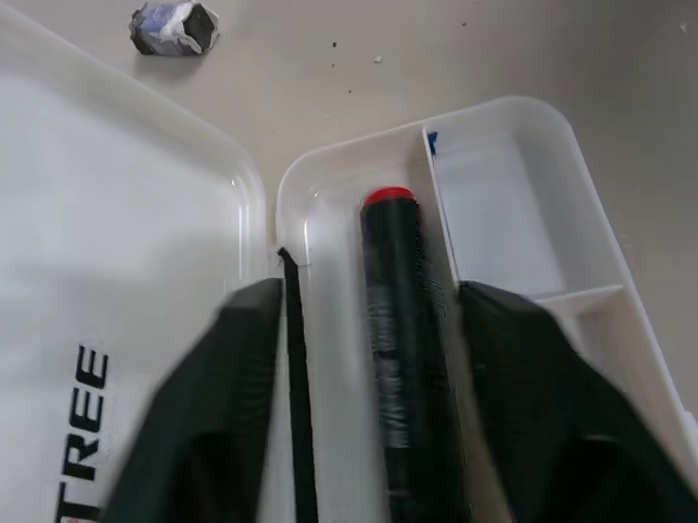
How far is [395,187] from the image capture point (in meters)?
0.149

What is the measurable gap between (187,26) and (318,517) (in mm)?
219

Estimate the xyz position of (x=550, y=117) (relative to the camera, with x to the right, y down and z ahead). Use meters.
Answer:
(0.067, -0.048, 0.153)

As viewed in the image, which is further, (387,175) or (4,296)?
(387,175)

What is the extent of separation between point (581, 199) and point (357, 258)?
7.1cm

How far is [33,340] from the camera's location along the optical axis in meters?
0.102

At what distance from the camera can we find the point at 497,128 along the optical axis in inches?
6.26

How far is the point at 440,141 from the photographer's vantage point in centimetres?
16.5

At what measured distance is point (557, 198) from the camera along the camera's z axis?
139 mm

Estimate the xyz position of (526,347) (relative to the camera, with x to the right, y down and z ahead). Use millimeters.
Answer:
(29, 14, 76)

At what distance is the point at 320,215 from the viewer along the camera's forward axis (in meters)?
0.168

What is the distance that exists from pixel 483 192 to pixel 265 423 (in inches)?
4.14

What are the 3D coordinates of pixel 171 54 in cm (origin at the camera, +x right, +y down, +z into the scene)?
(-9.5, -11.1, 24.5)

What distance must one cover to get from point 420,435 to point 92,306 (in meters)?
0.089

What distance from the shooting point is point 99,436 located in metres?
0.107

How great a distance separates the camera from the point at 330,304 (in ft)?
0.502

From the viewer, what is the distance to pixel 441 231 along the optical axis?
14.4 cm

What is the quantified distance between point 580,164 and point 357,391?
3.79 inches

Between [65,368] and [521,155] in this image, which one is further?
[521,155]

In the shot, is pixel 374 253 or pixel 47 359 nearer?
pixel 47 359

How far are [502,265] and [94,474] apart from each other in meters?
0.119
